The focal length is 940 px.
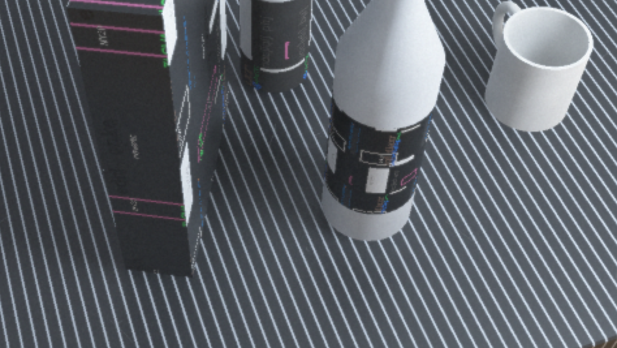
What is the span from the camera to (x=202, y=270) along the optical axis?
30.32 inches

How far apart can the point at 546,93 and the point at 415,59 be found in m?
0.23

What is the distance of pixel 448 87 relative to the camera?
0.90m

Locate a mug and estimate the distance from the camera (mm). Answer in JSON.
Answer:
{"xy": [529, 84], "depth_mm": 824}

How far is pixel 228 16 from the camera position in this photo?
3.097 feet

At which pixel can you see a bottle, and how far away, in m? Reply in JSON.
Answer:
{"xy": [384, 90], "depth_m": 0.643}

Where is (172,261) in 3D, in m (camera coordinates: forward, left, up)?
(0.746, 0.109, -0.070)

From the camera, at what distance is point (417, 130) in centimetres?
68.8

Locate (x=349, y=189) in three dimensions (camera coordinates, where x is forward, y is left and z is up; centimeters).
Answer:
(74.4, -3.2, -1.2)

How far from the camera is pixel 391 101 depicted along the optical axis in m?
0.65

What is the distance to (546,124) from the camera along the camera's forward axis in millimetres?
866

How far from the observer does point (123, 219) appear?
27.71 inches

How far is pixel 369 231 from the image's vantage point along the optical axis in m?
0.78
